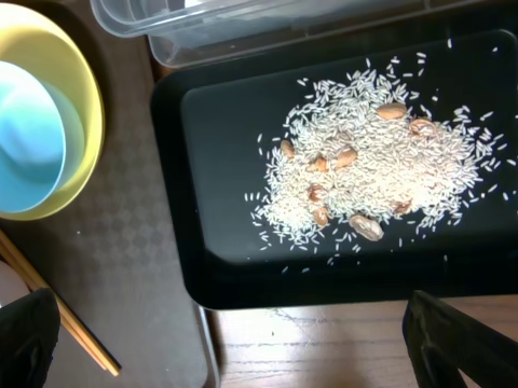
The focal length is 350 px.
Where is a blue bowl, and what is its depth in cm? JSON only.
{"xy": [10, 130], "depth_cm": 32.2}
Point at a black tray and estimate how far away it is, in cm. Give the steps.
Position in the image: (209, 120)
Endpoints: (361, 32), (376, 300)
Size in the image = √((376 − 361)² + (300 − 32)²) = 268 px
True size ≈ 20.0 cm
Distance = focal length × true size / size in the image = 350 × 20.0 / 268 = 26.1 cm
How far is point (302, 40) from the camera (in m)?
0.261
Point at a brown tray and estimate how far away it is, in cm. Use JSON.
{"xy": [98, 248], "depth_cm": 33.2}
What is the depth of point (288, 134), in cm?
27.9
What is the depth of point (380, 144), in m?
0.264
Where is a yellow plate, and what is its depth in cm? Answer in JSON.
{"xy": [0, 31], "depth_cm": 30.3}
